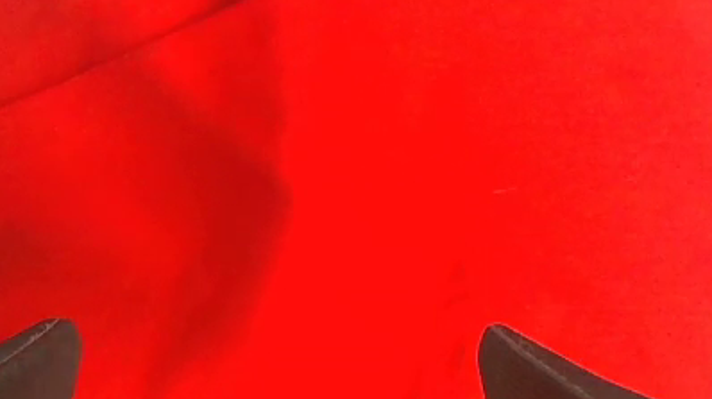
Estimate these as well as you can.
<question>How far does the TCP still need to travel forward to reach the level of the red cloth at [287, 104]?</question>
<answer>2.5 inches</answer>
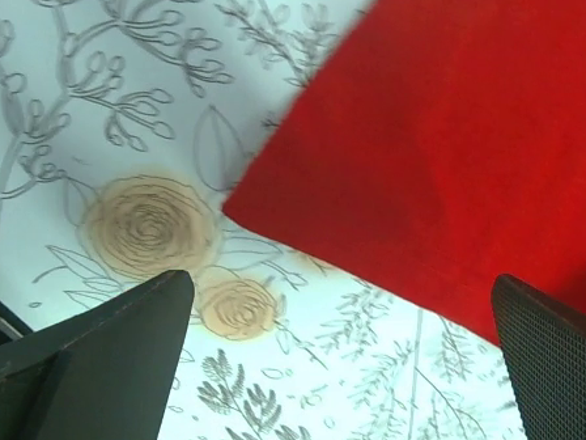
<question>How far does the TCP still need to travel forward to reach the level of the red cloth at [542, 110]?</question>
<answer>1.8 inches</answer>
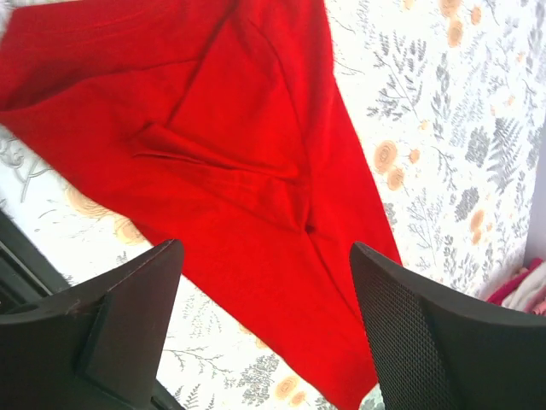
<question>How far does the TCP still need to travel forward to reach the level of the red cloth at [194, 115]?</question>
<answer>5.4 inches</answer>
